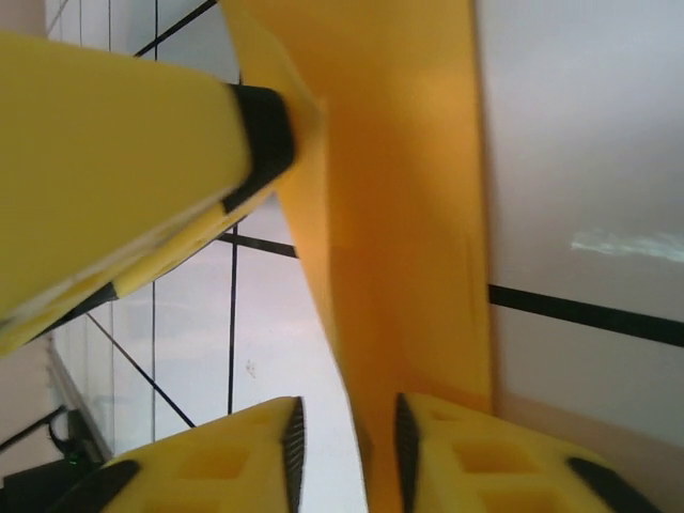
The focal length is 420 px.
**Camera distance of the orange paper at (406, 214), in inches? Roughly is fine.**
around 4 in

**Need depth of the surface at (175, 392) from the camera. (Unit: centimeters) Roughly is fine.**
around 23 cm

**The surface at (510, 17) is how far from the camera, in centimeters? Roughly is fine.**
around 8 cm

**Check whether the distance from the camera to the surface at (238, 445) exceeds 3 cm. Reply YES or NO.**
YES

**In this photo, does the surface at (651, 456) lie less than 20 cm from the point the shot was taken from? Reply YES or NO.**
YES

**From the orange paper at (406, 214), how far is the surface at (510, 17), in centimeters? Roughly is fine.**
around 5 cm

